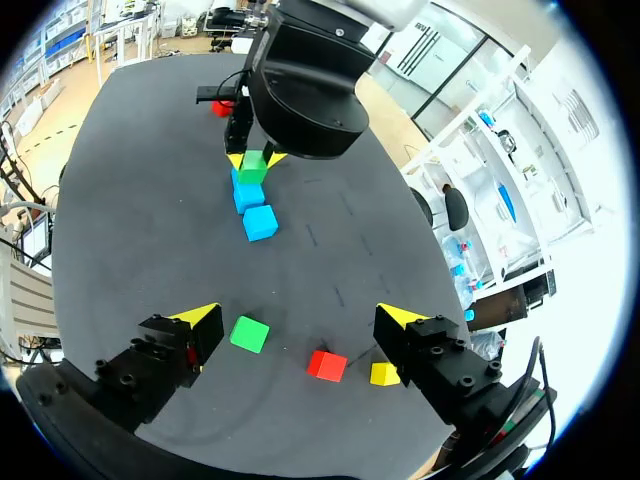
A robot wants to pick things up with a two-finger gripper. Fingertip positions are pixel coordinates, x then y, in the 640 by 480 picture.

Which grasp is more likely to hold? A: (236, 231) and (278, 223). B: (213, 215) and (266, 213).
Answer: A

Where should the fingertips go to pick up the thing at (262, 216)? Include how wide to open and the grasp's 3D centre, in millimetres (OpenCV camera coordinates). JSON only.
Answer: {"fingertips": [[233, 225], [282, 230]], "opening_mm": 61, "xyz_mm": [-58, -6, 253]}

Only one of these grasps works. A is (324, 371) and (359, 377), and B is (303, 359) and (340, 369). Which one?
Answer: B

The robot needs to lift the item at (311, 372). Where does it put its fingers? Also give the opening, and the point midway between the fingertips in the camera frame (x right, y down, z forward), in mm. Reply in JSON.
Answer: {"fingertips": [[315, 383], [329, 345]], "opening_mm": 50, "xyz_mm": [19, 154, 212]}

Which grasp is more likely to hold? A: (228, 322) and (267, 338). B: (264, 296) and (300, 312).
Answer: A

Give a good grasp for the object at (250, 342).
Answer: [[224, 322], [269, 342]]

